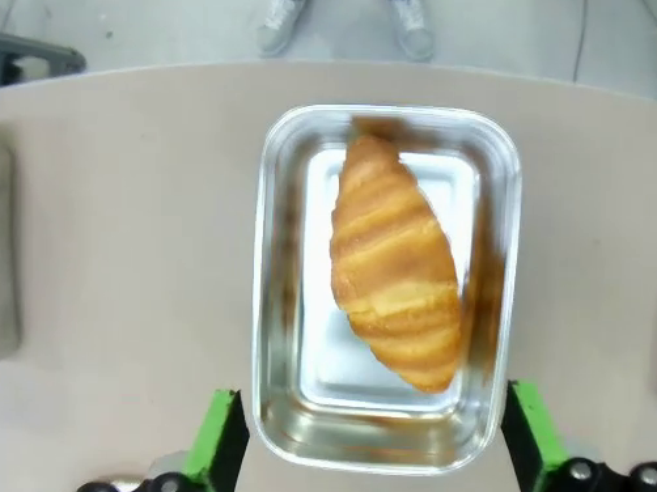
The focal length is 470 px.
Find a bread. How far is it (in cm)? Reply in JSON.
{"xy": [395, 262], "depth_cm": 23.3}
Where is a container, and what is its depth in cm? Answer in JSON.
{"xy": [274, 336], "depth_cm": 25.2}
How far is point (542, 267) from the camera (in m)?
0.274
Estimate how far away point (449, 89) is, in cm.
26.4
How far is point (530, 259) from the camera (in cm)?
27.4
